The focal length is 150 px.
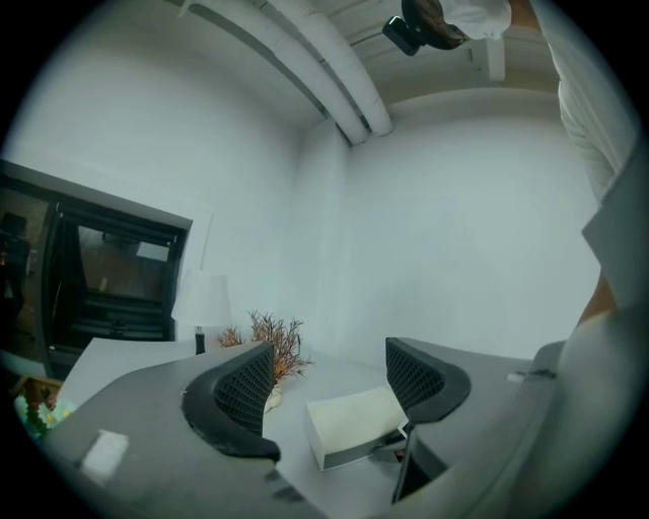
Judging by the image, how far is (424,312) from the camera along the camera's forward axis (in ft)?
2.179

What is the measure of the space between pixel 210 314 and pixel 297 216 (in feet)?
2.603

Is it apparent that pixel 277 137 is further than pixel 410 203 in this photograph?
Yes

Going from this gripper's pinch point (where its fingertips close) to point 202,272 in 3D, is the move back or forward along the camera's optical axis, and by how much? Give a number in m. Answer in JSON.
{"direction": "forward", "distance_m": 0.299}

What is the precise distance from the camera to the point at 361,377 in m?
0.510

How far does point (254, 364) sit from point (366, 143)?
4.702 ft

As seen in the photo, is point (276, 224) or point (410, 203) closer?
point (410, 203)

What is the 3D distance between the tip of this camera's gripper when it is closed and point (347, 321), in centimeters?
86.0

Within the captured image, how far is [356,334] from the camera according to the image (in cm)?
84.8

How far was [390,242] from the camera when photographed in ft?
2.716

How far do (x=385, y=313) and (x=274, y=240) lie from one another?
82.3 cm

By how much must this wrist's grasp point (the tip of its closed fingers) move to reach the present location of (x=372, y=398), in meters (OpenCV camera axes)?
(0.111, 0.305, 0.192)

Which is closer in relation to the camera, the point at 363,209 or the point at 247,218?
the point at 247,218

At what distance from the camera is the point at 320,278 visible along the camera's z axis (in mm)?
821

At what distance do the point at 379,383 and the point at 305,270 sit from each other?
0.667m

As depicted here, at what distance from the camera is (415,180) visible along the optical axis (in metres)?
0.788

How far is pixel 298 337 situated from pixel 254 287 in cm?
39.9

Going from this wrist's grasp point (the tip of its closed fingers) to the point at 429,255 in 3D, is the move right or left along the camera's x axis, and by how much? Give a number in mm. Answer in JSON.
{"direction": "right", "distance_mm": 521}

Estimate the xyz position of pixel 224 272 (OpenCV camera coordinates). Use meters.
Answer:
(-0.555, 0.069, 0.745)

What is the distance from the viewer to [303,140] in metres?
1.178

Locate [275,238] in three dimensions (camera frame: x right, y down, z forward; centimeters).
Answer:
(-34.3, -14.2, 99.8)

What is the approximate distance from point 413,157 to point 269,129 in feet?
3.509

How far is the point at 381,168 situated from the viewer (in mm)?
930

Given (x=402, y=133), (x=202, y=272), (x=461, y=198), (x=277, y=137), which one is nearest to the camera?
(x=202, y=272)

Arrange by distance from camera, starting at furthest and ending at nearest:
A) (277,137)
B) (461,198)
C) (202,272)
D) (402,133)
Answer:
(277,137) → (402,133) → (461,198) → (202,272)

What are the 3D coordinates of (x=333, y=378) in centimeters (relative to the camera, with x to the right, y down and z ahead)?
(2.7, 45.8, 49.9)

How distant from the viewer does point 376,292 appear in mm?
828
